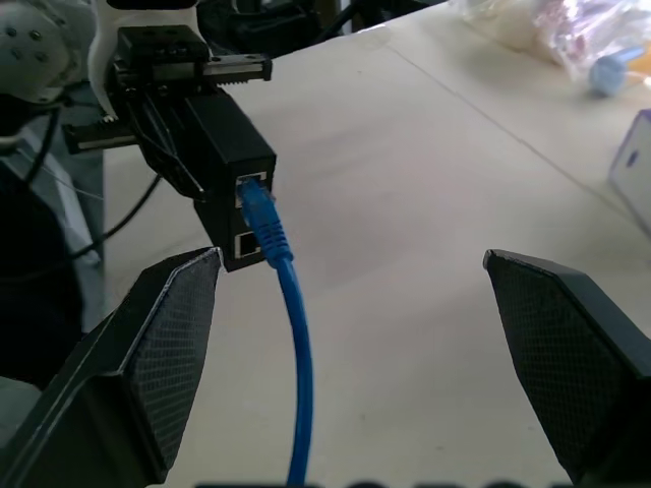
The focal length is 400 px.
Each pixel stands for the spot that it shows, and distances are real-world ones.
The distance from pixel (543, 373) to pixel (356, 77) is 479 mm.
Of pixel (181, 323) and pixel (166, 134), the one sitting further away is pixel (166, 134).
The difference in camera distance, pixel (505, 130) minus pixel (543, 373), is 312 mm.
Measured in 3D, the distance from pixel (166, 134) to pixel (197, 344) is 105 mm.
